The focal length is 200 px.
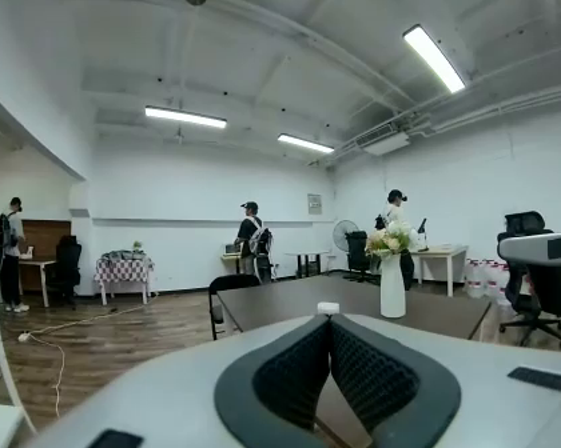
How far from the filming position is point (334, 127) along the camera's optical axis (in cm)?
390.8

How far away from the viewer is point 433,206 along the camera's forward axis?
293.2 centimetres

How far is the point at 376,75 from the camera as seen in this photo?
7.316 ft

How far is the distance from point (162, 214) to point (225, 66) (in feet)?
9.038

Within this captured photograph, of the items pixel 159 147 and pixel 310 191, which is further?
pixel 310 191

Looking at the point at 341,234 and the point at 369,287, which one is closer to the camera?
the point at 369,287

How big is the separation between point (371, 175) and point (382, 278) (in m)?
4.163

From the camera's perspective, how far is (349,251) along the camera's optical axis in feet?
12.842

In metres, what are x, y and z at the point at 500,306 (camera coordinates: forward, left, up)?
(1.454, -2.561, -1.061)

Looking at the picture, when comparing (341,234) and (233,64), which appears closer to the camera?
(233,64)

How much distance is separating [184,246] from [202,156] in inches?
71.22

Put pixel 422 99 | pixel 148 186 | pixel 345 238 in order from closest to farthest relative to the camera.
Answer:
pixel 422 99, pixel 148 186, pixel 345 238

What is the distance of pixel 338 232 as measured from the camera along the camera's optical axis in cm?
463.2

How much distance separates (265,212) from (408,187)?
10.137 ft

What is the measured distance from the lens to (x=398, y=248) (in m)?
0.590

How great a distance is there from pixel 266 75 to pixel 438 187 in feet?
11.167

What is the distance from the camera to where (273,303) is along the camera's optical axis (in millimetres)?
959

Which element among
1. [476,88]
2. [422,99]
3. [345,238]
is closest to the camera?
[476,88]

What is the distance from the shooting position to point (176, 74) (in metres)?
2.377

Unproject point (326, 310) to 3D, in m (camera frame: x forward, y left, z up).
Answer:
(0.600, -0.137, -0.274)

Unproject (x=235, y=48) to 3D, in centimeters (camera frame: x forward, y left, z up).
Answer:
(208.4, 66.7, 217.2)

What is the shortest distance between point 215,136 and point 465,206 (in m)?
4.767

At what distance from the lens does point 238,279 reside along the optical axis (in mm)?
1669
